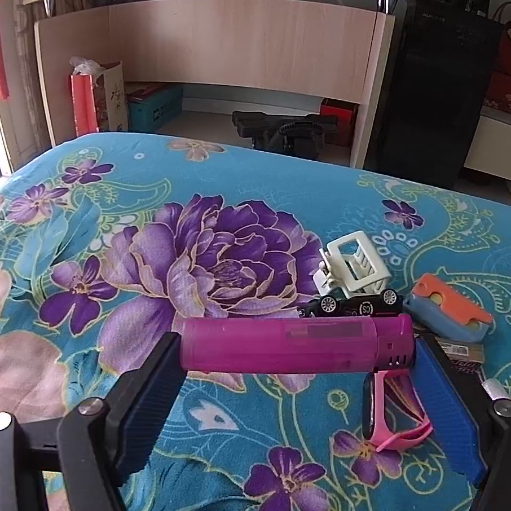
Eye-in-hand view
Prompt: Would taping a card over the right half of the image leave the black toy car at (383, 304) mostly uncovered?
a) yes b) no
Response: b

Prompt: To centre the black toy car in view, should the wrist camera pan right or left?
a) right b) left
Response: a

